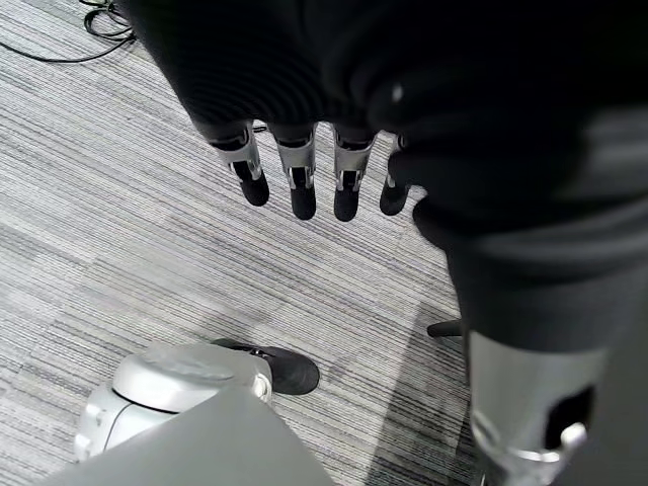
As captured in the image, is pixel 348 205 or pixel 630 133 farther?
pixel 348 205

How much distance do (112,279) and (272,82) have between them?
0.534 metres

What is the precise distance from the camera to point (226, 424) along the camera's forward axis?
0.124m

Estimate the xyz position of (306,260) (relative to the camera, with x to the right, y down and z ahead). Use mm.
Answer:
(-42, -1, 543)

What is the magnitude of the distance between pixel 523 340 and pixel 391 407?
518 mm

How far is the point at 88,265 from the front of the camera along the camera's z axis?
0.492 m

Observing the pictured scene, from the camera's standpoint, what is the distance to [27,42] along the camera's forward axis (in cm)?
52.9

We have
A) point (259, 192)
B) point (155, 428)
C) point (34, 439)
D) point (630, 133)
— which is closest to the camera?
point (630, 133)

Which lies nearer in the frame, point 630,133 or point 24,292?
point 630,133

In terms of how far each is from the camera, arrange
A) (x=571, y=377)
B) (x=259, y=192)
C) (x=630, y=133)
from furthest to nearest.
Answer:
(x=259, y=192), (x=571, y=377), (x=630, y=133)

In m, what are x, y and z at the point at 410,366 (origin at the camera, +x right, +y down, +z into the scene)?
(0.140, 0.183, 0.554)

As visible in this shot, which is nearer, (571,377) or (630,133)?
(630,133)

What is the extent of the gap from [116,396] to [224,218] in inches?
14.95

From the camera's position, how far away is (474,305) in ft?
0.265

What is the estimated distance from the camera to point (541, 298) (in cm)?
6.7

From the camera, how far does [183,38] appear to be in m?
0.065

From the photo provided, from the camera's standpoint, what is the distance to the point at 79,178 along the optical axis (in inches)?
20.28

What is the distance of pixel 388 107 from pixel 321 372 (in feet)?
1.657

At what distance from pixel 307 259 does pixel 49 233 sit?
400 millimetres

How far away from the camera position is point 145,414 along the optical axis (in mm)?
181

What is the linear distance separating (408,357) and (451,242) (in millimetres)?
524

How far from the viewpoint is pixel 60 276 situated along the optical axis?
1.578 feet

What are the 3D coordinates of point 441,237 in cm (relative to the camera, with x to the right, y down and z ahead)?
(2.6, -0.6, 7.3)
